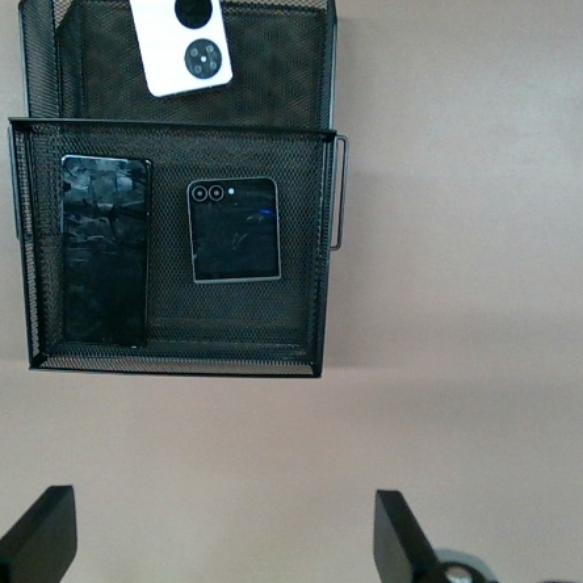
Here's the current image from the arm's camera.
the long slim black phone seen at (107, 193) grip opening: 7 centimeters
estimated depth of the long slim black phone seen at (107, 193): 41 centimeters
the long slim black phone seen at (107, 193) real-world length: 15 centimeters
